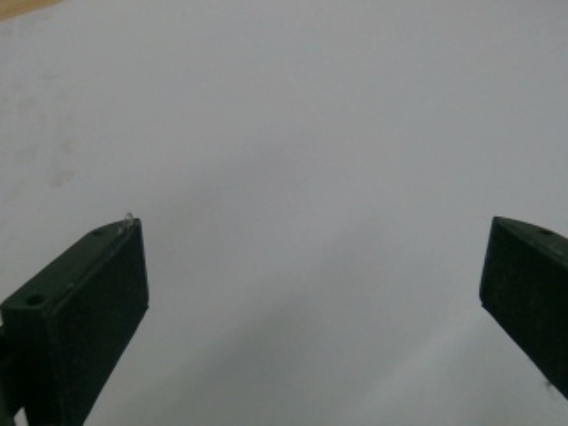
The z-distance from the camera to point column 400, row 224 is 6.8 in.
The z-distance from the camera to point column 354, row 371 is 5.4 in.
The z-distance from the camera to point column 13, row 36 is 10.4 in.
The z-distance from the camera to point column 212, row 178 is 7.4 in.
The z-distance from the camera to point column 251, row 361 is 5.5 in.
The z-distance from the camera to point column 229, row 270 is 6.3 in.
